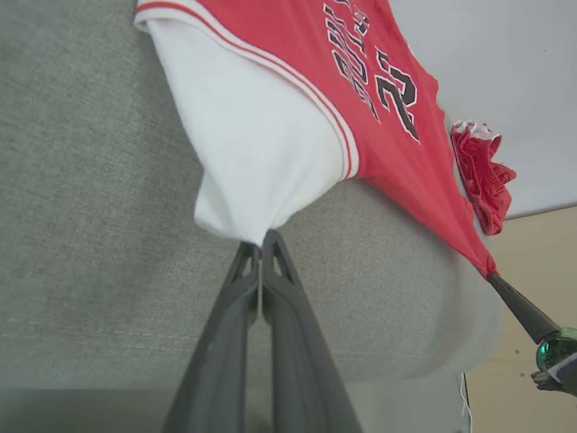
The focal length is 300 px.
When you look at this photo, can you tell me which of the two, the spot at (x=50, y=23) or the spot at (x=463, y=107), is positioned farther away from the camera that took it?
the spot at (x=463, y=107)
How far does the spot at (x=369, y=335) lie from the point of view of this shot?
24.8 cm
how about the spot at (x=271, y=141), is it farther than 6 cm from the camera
yes
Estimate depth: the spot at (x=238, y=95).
12.2 cm
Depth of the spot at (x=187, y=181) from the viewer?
12.9 cm
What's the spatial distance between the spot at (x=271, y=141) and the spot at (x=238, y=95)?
2.4 cm
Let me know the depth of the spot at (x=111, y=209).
11.0 cm
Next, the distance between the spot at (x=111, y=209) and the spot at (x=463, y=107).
90.7 cm
